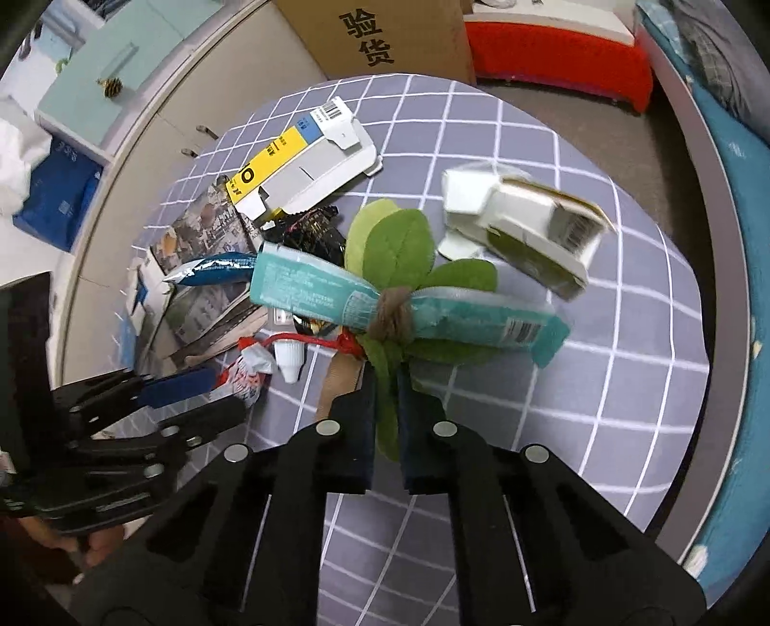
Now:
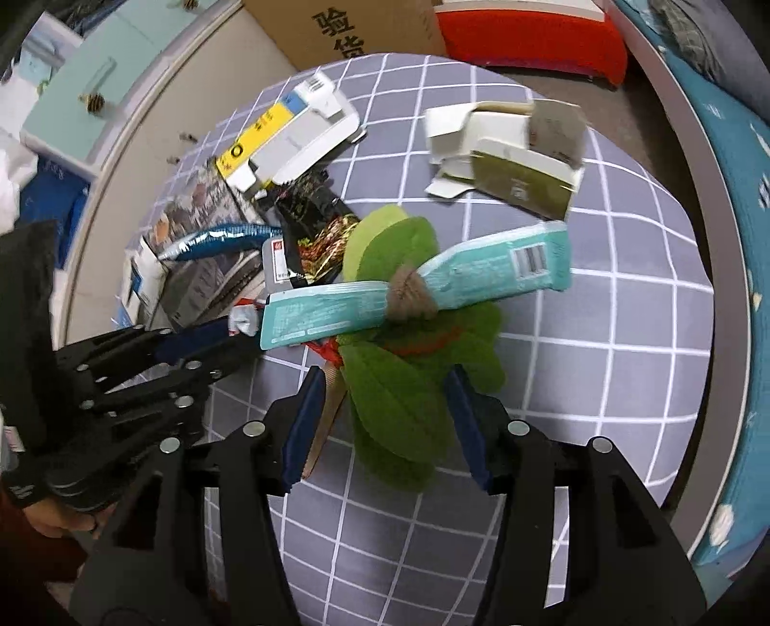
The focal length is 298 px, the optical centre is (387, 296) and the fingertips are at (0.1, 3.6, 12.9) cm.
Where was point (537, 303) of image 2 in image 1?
[533, 373]
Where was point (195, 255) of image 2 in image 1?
[200, 282]
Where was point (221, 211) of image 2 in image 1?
[229, 237]
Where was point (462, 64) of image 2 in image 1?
[489, 95]
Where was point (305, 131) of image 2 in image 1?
[319, 162]
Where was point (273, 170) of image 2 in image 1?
[283, 200]
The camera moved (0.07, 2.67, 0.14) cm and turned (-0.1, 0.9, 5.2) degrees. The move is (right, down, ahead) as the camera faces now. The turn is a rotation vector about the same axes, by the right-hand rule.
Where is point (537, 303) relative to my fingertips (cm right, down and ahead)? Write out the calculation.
In image 1: (533, 373)
Lens distortion: too large to triangulate
Depth ≈ 12.3 cm
Right of the camera ≈ 6.8 cm
Down from the camera ≈ 0.3 cm
From the fingertips = (right, down, depth) − fingertips = (6.8, 0.3, 12.3) − (0.1, 3.6, 12.9) = (6.7, -3.3, -0.6) cm
Between the fingers? no
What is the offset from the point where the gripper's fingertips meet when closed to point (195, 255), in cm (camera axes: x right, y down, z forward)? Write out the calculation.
In image 1: (200, 282)
Lens distortion: too large to triangulate
Depth ≈ 14.9 cm
Right of the camera ≈ -11.4 cm
Down from the camera ≈ -2.4 cm
From the fingertips = (right, down, depth) − fingertips = (-11.4, -2.4, 14.9) − (0.1, 3.6, 12.9) = (-11.5, -6.0, 2.0) cm
Between the fingers? no
